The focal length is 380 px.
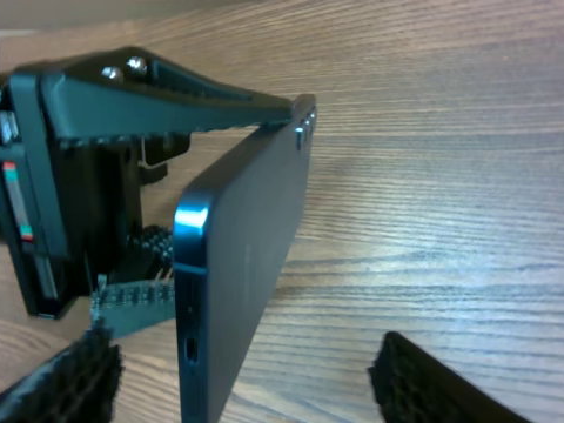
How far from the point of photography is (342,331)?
28.9 centimetres

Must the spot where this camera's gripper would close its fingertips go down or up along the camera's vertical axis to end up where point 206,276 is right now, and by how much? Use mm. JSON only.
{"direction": "up", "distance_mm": 20}

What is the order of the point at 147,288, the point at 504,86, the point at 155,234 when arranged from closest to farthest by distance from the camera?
the point at 147,288 → the point at 155,234 → the point at 504,86

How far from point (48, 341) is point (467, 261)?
1.250 feet

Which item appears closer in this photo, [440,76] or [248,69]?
[440,76]

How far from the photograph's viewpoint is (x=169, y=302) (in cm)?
16.3

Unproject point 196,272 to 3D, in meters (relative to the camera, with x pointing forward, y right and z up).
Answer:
(0.083, -0.019, -0.013)

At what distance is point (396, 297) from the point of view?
0.939ft

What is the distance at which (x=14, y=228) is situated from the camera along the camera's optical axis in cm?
13.5

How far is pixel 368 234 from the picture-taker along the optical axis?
1.002ft

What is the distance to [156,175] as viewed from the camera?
23.5 centimetres

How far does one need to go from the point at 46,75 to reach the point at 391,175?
0.259m

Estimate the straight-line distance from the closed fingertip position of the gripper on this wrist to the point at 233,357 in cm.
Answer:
2.5

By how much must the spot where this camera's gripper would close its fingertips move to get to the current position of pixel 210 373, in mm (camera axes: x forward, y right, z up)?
(2, -11, -7)

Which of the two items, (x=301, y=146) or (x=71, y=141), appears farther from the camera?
(x=301, y=146)

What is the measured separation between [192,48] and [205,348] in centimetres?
39.8

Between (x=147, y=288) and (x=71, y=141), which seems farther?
(x=147, y=288)

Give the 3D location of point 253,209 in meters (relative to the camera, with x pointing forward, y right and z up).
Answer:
(0.113, -0.009, 0.001)

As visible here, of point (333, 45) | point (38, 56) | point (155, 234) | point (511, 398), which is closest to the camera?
point (155, 234)

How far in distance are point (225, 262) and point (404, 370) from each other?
4.6 cm

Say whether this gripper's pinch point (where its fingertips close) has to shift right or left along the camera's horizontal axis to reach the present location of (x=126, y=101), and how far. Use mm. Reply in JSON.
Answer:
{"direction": "left", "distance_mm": 43}

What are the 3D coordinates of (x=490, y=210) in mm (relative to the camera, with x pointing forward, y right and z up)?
(286, 150, 0)

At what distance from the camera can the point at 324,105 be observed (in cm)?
34.9

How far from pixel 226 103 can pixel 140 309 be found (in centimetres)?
9.3

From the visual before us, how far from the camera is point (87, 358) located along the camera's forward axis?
74 mm

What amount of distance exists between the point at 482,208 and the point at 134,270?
0.244 metres

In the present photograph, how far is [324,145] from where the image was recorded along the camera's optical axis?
33.8cm
